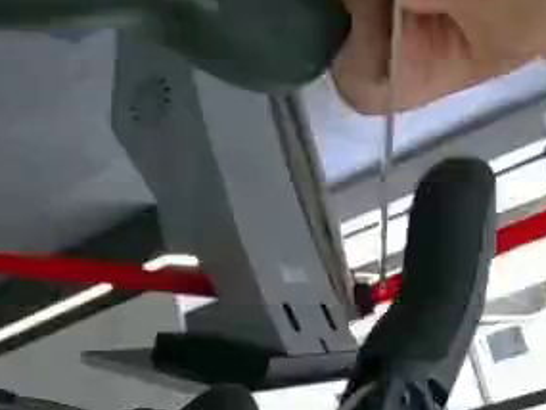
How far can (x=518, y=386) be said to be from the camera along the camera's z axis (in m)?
3.62

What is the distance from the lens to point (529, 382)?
3.58 m

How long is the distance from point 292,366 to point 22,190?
2064 mm

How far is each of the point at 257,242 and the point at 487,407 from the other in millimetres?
2707

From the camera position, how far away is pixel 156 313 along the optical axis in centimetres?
349.8

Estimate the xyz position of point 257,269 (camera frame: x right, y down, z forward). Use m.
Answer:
(-0.020, 0.097, 1.244)

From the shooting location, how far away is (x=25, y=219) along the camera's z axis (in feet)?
10.74

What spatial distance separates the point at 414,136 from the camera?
3.53m

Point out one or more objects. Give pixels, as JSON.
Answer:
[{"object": "card", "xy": [397, 14]}]

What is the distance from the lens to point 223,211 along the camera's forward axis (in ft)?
4.19

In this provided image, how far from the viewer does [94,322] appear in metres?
3.66

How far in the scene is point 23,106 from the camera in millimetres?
2420

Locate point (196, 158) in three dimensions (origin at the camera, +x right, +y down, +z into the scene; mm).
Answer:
(-117, -72, 1324)
